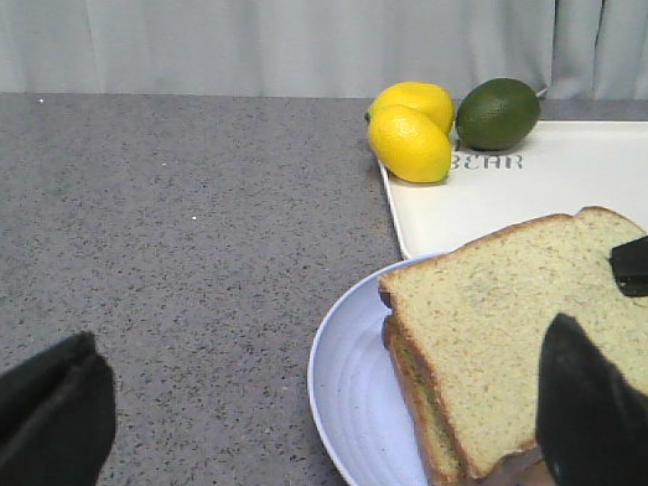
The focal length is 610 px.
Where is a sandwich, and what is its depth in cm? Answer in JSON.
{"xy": [473, 308], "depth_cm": 30.4}
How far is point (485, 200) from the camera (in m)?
0.52
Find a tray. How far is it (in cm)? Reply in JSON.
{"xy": [631, 169], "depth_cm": 57.7}
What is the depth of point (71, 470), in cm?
8.7
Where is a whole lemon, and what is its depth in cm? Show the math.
Position in the image: (408, 141)
Edges: (377, 112), (442, 177)
Span in pixels = sqrt((442 - 377)^2 + (177 - 112)^2) = 92 px
True span: about 8.1 cm
Depth = focal length * true span / span in pixels = 610 * 8.1 / 92 = 53.7 cm
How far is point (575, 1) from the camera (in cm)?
66.8
